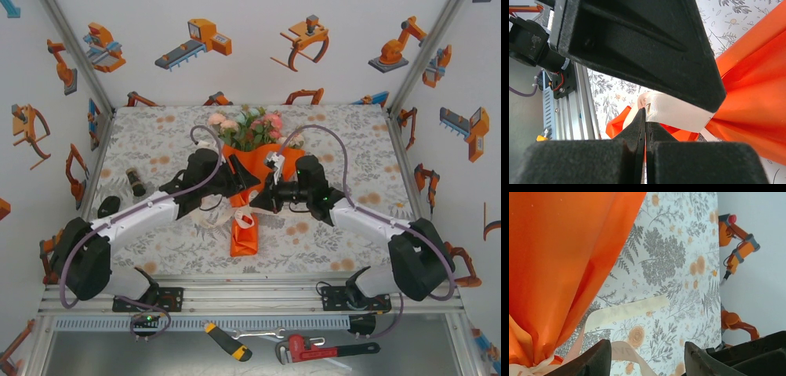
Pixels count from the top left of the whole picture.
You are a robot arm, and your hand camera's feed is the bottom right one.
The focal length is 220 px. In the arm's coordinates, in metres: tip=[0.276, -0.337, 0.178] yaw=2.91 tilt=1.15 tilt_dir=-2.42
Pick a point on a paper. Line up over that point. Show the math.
Paper: pixel (547, 256)
Where the gripper would land: (559, 334)
Offset right in the image ≈ -0.015 m
Offset up in the image ≈ 0.075 m
Image right, in the arm's axes = (cos(yaw), sin(yaw)) = (cos(2.91), sin(2.91)) = (-0.973, 0.230)
Image up, in the arm's axes = (-sin(yaw), cos(yaw)) = (-0.230, -0.973)
Move = offset right · image right + offset up · image up = -0.015 · (-0.973, 0.230) + 0.075 · (-0.230, -0.973) = (-0.003, -0.076) m
New position = tip + move = (0.276, -0.337) + (-0.003, -0.076) = (0.273, -0.413) m
Length of the move = √((-0.003)² + (-0.076)²) = 0.076 m
Lined up already (within 0.02 m)? 0.076 ≥ 0.02, so no
